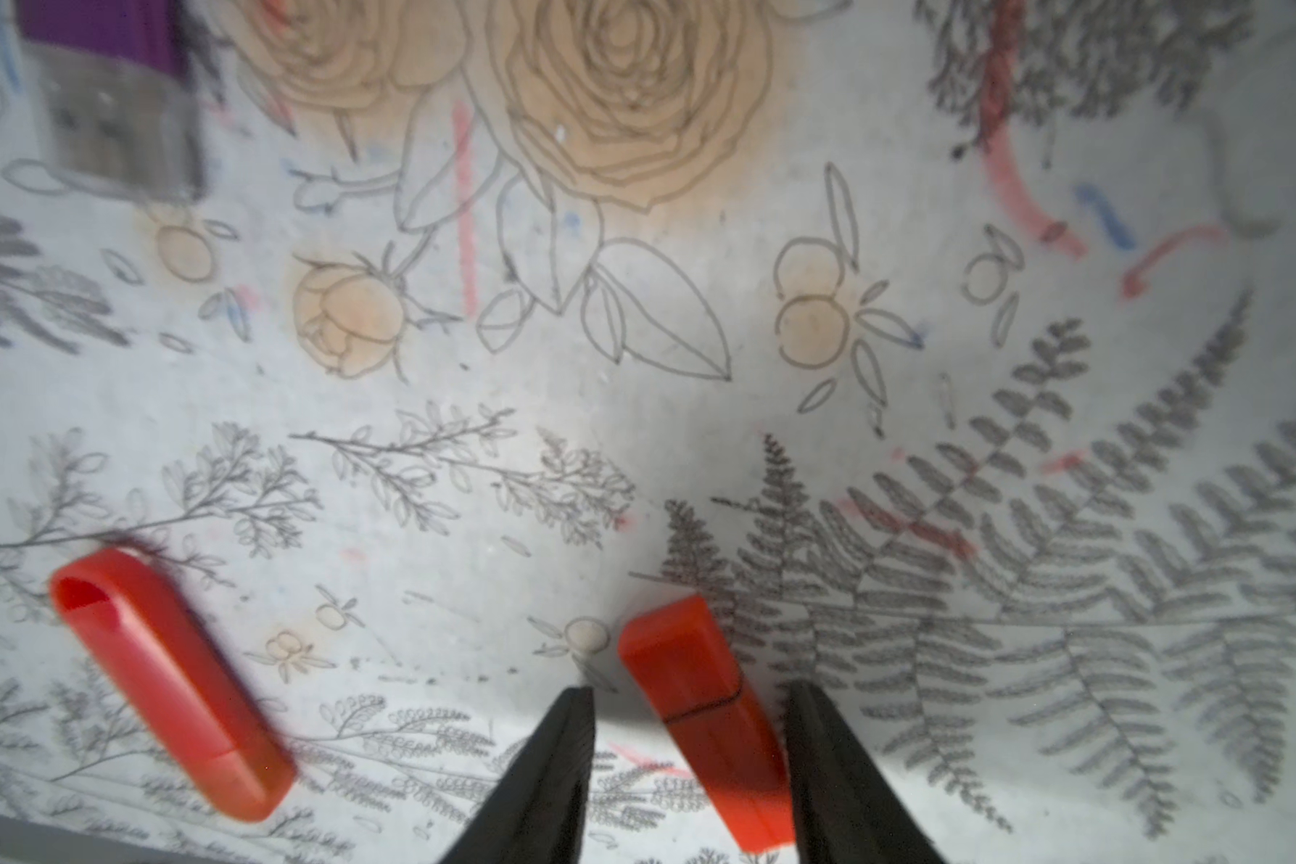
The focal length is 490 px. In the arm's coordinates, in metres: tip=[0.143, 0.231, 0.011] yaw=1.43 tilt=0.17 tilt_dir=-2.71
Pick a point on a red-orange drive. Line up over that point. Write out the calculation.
Red-orange drive: pixel (123, 609)
Where the gripper would land: (692, 713)
Offset right in the image ≈ -0.107 m
Offset up in the image ≈ 0.019 m
Image right, in the arm's axes = (cos(yaw), sin(yaw)) = (cos(1.43), sin(1.43)) = (0.140, 0.990)
Image up, in the arm's axes = (-sin(yaw), cos(yaw)) = (-0.990, 0.140)
Move = offset right · image right + offset up · image up = -0.107 · (0.140, 0.990) + 0.019 · (-0.990, 0.140) = (-0.034, -0.103) m
New position = tip + move = (0.143, 0.231) + (-0.034, -0.103) = (0.109, 0.128) m
Distance to move = √((-0.034)² + (-0.103)²) = 0.108 m
Already lined up (within 0.02 m)? 0.108 ≥ 0.02, so no
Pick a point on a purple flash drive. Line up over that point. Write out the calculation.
Purple flash drive: pixel (113, 165)
Where the gripper would land: (692, 713)
Offset right in the image ≈ -0.078 m
Offset up in the image ≈ 0.089 m
Image right, in the arm's axes = (cos(yaw), sin(yaw)) = (cos(1.43), sin(1.43)) = (0.140, 0.990)
Image up, in the arm's axes = (-sin(yaw), cos(yaw)) = (-0.990, 0.140)
Move = offset right · image right + offset up · image up = -0.078 · (0.140, 0.990) + 0.089 · (-0.990, 0.140) = (-0.099, -0.065) m
New position = tip + move = (0.143, 0.231) + (-0.099, -0.065) = (0.044, 0.166) m
Distance to move = √((-0.099)² + (-0.065)²) = 0.118 m
Already lined up (within 0.02 m)? 0.118 ≥ 0.02, so no
